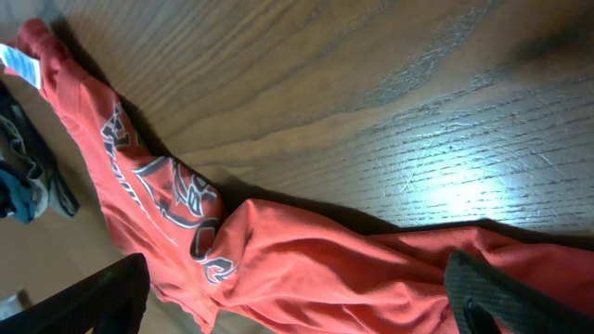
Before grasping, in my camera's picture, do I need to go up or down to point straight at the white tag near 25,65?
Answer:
up
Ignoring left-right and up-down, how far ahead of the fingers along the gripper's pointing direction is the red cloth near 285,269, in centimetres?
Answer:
11.5
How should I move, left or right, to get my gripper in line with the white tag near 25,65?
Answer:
left
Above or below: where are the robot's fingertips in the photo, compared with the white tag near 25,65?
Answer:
below
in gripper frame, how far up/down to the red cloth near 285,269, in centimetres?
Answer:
down 10.7
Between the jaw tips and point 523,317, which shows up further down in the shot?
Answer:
point 523,317
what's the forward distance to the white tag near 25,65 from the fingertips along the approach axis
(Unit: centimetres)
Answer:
23.7
